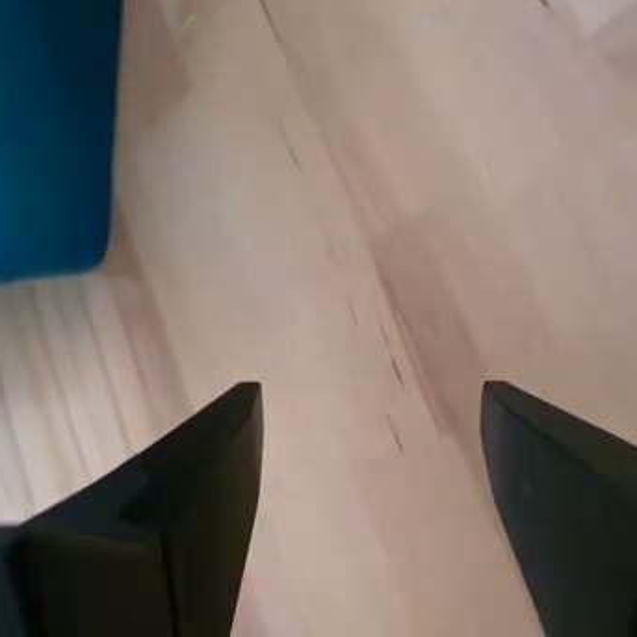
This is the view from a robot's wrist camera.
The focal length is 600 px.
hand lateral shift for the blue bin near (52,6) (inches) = left: 5
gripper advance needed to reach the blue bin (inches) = 8
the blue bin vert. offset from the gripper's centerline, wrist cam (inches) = up: 4
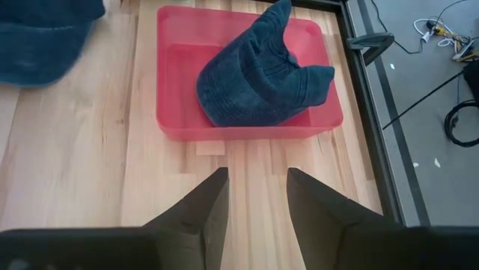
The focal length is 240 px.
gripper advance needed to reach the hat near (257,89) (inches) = 8
